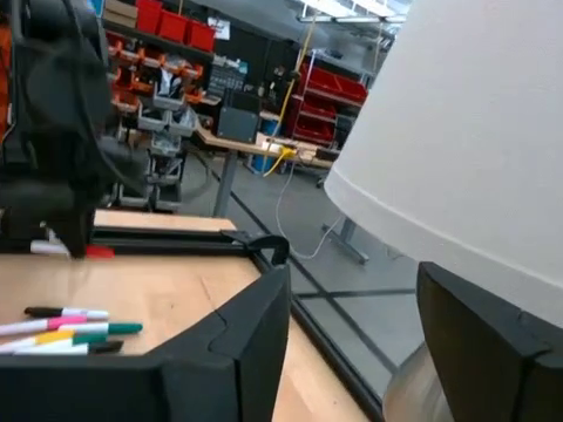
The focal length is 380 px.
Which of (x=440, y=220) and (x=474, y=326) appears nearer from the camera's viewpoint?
(x=474, y=326)

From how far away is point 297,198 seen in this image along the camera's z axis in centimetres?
408.9

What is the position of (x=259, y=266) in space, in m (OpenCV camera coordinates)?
(-0.038, 0.101, 0.695)

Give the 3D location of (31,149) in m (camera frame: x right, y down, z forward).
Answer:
(-0.243, -0.060, 0.390)

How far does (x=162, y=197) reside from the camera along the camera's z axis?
7.672ft

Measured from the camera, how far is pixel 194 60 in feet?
6.786

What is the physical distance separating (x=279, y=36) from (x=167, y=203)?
3223 millimetres

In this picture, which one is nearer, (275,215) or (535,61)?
(535,61)

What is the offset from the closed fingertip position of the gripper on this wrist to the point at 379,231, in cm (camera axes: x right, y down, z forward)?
(2.4, -1.0, 6.2)

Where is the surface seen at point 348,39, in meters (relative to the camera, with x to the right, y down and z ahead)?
(0.925, -2.338, 5.088)

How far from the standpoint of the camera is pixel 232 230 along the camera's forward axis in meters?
0.783

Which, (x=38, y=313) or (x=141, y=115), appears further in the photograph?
(x=141, y=115)

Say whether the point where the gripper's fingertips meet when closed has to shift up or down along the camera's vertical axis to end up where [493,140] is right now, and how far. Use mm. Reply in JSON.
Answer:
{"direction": "up", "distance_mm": 47}

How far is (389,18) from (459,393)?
5231mm

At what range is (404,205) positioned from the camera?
16.6 cm

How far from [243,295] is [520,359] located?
0.053m

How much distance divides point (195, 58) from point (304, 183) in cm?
288.8

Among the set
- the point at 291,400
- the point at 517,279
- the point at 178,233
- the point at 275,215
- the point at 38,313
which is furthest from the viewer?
the point at 275,215

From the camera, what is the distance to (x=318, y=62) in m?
4.771

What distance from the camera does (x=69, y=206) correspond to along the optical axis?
42.3 centimetres

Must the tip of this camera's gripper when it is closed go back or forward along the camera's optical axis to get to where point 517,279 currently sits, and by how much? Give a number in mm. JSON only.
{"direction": "forward", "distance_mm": 26}

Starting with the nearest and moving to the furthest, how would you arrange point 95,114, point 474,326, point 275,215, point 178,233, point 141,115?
1. point 474,326
2. point 95,114
3. point 178,233
4. point 141,115
5. point 275,215

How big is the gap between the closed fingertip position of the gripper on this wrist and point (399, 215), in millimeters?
67

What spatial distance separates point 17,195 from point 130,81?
6.013 ft

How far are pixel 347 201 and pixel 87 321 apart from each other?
39.6cm

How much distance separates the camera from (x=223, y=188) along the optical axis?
2640 mm

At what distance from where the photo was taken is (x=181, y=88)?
6.725 feet
